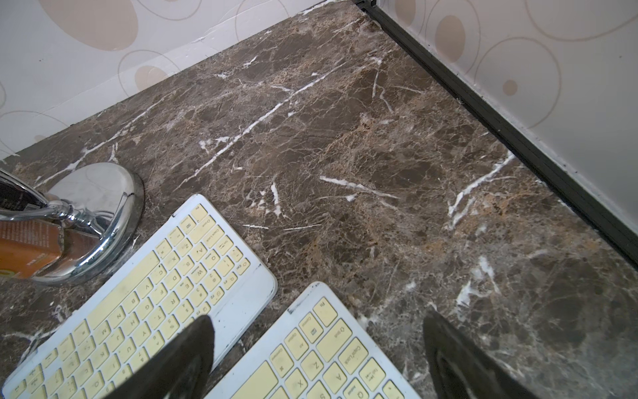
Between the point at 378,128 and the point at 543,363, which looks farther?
the point at 378,128

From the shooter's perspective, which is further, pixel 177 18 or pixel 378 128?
pixel 177 18

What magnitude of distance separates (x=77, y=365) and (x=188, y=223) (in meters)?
0.15

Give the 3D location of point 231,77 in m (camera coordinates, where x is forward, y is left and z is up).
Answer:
(0.349, 0.135, 0.177)

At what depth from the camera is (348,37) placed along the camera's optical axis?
0.34m

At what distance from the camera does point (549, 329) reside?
0.533 ft

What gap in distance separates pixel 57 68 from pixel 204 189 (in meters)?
0.34

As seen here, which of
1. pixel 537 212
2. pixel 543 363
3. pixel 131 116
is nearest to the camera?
pixel 543 363

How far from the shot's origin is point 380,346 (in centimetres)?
17.7

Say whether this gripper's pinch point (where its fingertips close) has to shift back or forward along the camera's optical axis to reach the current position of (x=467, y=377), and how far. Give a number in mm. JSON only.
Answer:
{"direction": "back", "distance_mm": 28}

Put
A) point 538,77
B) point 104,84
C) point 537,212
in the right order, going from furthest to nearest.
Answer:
1. point 104,84
2. point 538,77
3. point 537,212

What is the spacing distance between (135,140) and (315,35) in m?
0.31

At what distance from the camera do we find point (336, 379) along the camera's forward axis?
0.554 ft

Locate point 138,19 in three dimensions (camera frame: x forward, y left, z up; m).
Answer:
(0.347, 0.280, 0.260)

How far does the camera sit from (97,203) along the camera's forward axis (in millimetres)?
261

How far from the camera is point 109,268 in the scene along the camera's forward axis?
0.25 metres

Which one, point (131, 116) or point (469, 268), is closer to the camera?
point (469, 268)

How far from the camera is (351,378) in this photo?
6.63 inches

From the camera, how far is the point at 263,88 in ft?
1.07

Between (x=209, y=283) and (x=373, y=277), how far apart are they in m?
0.16

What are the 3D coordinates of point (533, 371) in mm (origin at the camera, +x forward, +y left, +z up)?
(155, -151, -113)

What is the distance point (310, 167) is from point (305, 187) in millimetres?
24

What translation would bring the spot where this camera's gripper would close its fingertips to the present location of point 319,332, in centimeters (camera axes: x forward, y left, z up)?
(8.8, -0.1, -5.2)

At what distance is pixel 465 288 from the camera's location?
182 millimetres

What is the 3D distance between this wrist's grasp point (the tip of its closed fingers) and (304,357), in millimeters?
109

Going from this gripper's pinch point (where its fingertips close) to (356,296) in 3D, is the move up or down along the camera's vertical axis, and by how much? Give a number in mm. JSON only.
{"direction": "down", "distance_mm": 29}

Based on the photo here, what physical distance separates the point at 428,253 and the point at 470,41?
0.28m
